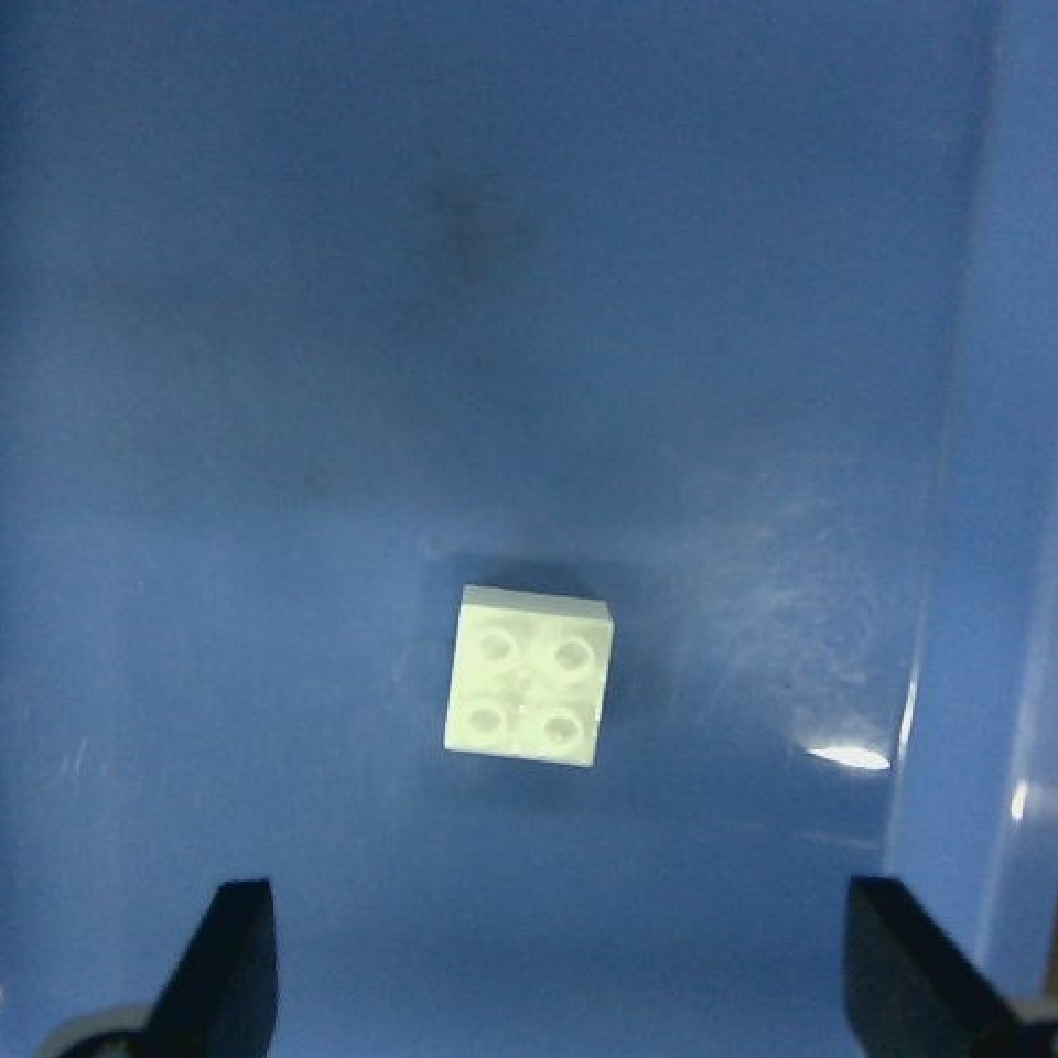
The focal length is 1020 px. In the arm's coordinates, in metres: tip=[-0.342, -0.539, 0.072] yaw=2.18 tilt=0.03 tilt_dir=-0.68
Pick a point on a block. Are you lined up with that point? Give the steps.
Block: pixel (532, 651)
Where the gripper would land: (555, 769)
Offset right in the image ≈ -0.005 m
Offset up in the image ≈ 0.026 m
Image right, in the arm's axes = (cos(yaw), sin(yaw)) = (cos(2.18), sin(2.18)) = (-0.572, 0.820)
Image up, in the arm's axes = (-sin(yaw), cos(yaw)) = (-0.820, -0.572)
Move = offset right · image right + offset up · image up = -0.005 · (-0.572, 0.820) + 0.026 · (-0.820, -0.572) = (-0.018, -0.019) m
New position = tip + move = (-0.342, -0.539) + (-0.018, -0.019) = (-0.360, -0.558) m
Length of the move = √((-0.018)² + (-0.019)²) = 0.026 m
Lined up (within 0.02 m)? 0.026 ≥ 0.02, so no
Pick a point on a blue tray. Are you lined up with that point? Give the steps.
Blue tray: pixel (219, 331)
Where the gripper would land: (555, 769)
Offset right in the image ≈ -0.072 m
Offset up in the image ≈ 0.094 m
Image right, in the arm's axes = (cos(yaw), sin(yaw)) = (cos(2.18), sin(2.18)) = (-0.572, 0.820)
Image up, in the arm's axes = (-sin(yaw), cos(yaw)) = (-0.820, -0.572)
Move = offset right · image right + offset up · image up = -0.072 · (-0.572, 0.820) + 0.094 · (-0.820, -0.572) = (-0.036, -0.113) m
New position = tip + move = (-0.342, -0.539) + (-0.036, -0.113) = (-0.378, -0.652) m
Length of the move = √((-0.036)² + (-0.113)²) = 0.119 m
Lined up (within 0.02 m)? 0.119 ≥ 0.02, so no
